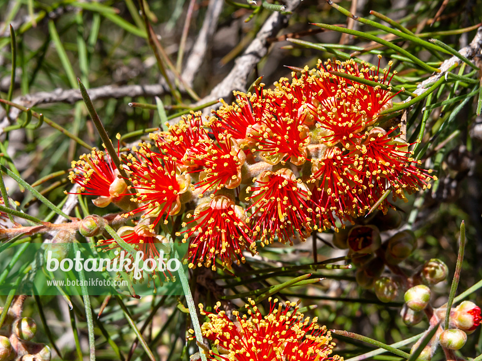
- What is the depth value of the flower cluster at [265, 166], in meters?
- approximately 0.106 m
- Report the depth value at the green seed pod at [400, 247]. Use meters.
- approximately 0.113 m
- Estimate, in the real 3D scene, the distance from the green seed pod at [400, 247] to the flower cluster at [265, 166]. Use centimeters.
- approximately 3.3 cm
